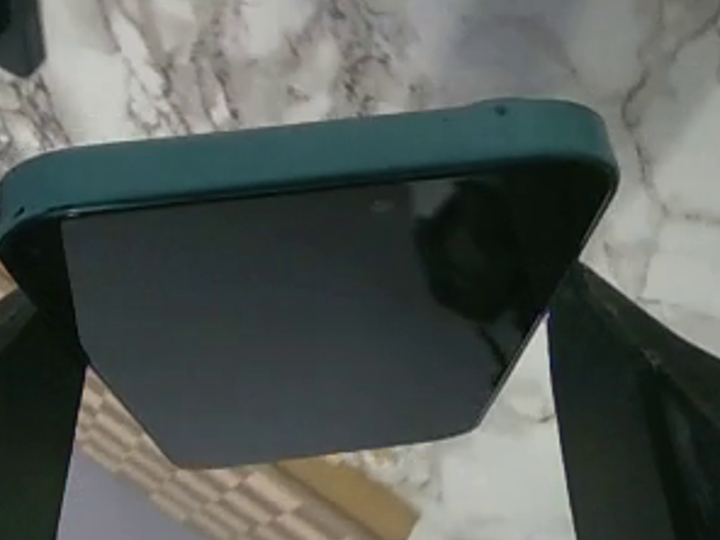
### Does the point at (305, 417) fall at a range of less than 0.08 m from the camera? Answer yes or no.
no

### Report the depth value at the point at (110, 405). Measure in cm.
57 cm

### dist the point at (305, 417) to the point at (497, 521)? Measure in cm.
31 cm

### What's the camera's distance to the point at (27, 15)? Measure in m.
0.31 m

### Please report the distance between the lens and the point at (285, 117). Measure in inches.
11 in

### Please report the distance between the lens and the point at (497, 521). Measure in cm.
47 cm

